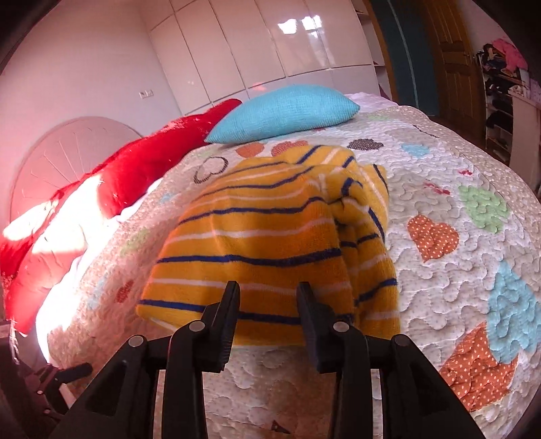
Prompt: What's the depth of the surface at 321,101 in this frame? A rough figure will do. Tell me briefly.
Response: Estimated at 44 cm.

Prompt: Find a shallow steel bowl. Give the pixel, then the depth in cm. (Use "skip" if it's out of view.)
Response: skip

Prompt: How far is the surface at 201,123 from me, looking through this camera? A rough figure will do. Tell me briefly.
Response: Around 83 cm.

